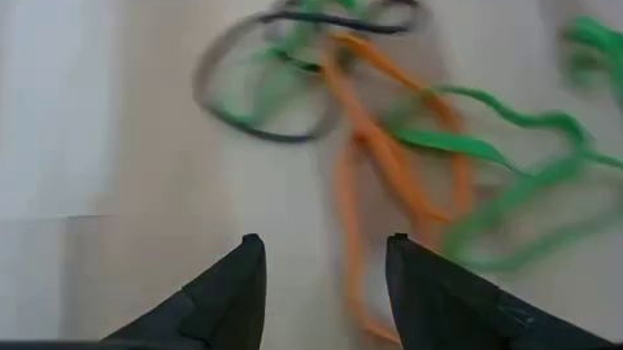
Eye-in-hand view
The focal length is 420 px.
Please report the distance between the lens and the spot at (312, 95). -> About 6.2 inches.
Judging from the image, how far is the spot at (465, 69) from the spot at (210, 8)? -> My estimate is 4.0 inches.
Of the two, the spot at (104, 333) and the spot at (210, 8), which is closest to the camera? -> That would be the spot at (104, 333).
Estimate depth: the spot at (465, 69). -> Depth: 6.4 inches.
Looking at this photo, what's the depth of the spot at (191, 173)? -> About 5.8 inches.
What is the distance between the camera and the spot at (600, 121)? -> Somewhere near 6.3 inches.
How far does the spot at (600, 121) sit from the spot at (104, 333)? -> 7.4 inches or so.
